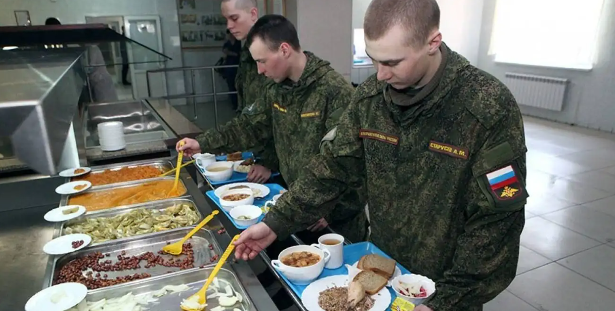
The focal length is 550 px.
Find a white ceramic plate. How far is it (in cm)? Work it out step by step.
Location: (248, 184)
Endpoints: (216, 189), (270, 190)
Span in pixels = sqrt((270 - 216)**2 + (190 - 189)**2) = 54 px
True span ~ 20.4 cm
Distance from the camera = focal length * true span / span in pixels = 550 * 20.4 / 54 = 207.8 cm
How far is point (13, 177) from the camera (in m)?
2.091
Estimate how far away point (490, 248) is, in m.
1.328
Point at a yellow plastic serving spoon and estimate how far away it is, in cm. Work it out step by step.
Location: (180, 243)
Endpoints: (167, 252), (217, 210)
Span in pixels = sqrt((217 - 167)**2 + (252 - 210)**2) = 65 px
True span ~ 20.6 cm
Distance from the camera = focal length * true span / span in pixels = 550 * 20.6 / 65 = 174.3 cm
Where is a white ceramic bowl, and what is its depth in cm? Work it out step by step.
Location: (303, 271)
Endpoints: (274, 267), (328, 260)
Span in pixels = sqrt((328 - 274)**2 + (267 - 260)**2) = 54 px
True span ~ 14.3 cm
Distance from the camera = focal length * true span / span in pixels = 550 * 14.3 / 54 = 145.6 cm
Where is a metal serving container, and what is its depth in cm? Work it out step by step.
Location: (145, 247)
Endpoints: (53, 265), (217, 244)
Span in pixels = sqrt((217 - 53)**2 + (265 - 244)**2) = 165 px
True span ~ 53.0 cm
Distance from the camera = focal length * true span / span in pixels = 550 * 53.0 / 165 = 176.7 cm
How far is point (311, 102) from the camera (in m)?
2.046
